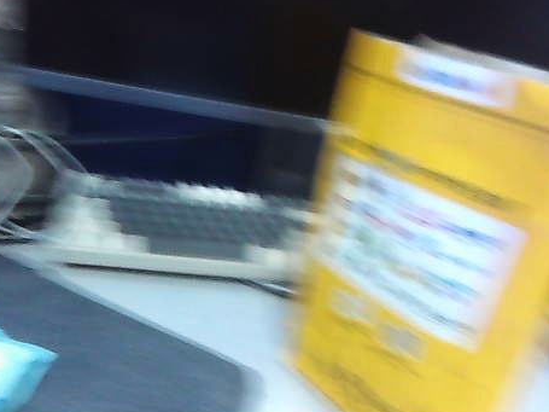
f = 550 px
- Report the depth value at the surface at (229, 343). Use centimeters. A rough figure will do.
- 49 cm
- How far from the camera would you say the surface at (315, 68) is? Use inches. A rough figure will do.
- 21 in
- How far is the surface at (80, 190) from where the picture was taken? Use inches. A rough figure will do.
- 23 in
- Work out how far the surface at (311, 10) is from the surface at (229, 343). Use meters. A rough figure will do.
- 0.31 m
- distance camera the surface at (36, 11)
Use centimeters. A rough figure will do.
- 45 cm
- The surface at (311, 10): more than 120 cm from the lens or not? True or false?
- false
